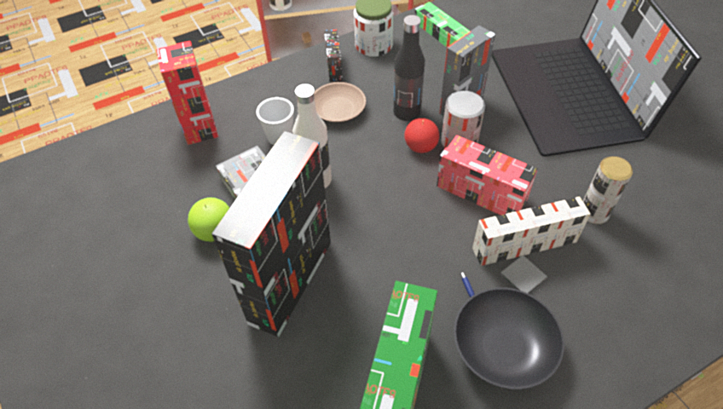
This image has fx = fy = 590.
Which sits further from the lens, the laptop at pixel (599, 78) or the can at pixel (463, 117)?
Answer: the laptop
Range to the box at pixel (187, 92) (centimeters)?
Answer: approximately 112.5 cm
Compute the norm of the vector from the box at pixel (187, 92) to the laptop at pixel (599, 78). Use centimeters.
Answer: approximately 87.8 cm
